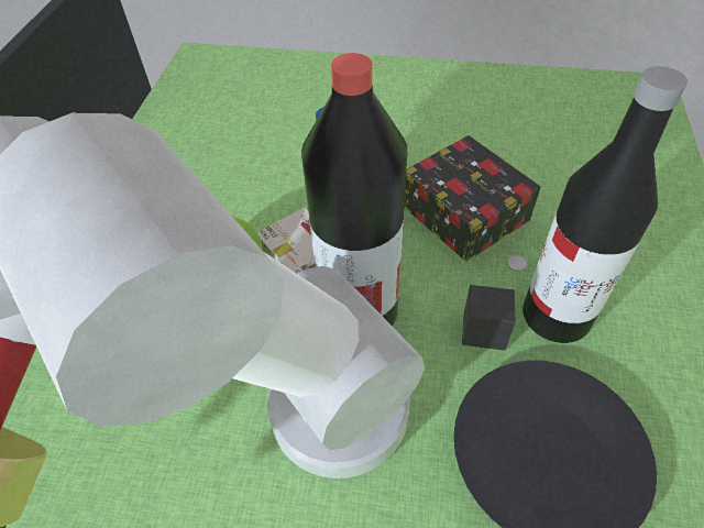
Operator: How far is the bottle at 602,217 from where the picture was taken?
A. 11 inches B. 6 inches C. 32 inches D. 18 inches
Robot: D.
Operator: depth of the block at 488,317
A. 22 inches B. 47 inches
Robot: A.
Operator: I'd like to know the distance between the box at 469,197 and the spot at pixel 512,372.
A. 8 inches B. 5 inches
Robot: A.
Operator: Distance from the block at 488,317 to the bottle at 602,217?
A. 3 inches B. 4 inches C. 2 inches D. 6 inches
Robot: D.
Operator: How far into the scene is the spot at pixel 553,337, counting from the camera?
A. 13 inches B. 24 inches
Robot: B.
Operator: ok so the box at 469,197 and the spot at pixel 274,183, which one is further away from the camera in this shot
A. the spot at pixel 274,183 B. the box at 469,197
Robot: A.
